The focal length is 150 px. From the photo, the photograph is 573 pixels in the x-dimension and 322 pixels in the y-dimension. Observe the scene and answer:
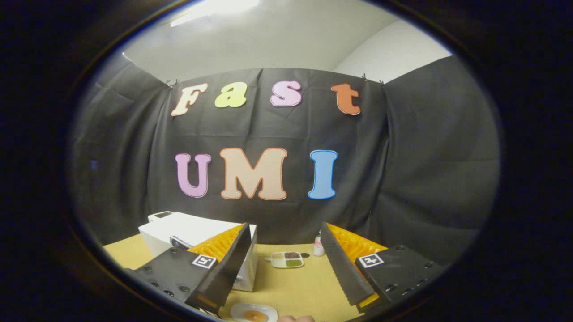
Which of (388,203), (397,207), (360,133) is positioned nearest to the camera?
(397,207)

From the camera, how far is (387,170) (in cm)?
69.5

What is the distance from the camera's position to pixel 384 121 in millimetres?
731

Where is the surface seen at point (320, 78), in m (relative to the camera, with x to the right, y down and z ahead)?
(0.231, -0.677, 0.802)

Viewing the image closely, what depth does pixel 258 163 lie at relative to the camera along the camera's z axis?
2.425ft

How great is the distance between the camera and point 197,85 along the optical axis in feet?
2.421

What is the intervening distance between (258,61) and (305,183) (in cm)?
212.7

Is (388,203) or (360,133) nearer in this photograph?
(388,203)

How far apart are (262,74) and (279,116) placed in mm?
436

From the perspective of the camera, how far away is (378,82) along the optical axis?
764 millimetres

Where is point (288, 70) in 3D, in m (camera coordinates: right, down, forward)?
(0.013, -0.771, 0.814)

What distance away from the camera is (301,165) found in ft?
2.459

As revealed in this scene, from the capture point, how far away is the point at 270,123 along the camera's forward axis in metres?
0.760

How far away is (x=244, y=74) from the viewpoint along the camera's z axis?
78.5cm

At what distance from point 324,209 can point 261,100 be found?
811mm

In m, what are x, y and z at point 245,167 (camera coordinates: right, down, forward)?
(-0.220, 0.022, 0.735)

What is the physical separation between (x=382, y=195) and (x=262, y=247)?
2.596 ft

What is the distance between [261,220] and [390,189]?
765mm

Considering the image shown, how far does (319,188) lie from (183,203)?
2.802 ft

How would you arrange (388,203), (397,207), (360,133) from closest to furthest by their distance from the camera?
(397,207), (388,203), (360,133)

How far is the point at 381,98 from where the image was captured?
2.457 feet

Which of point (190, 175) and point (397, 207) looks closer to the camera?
point (397, 207)

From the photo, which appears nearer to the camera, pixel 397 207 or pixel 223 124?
pixel 397 207
